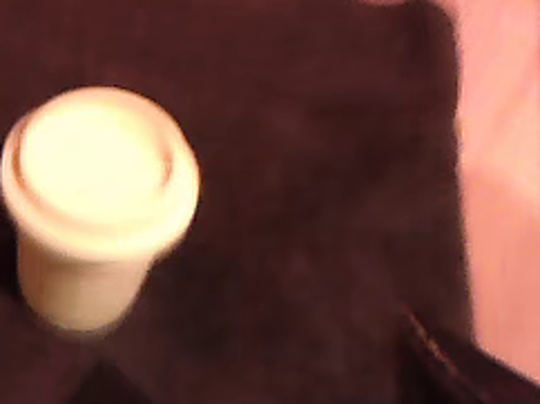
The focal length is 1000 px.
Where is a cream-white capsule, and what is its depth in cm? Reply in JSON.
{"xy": [97, 204], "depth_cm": 17.4}
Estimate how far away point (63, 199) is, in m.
0.173
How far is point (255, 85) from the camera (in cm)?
25.2
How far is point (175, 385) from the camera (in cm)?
19.1
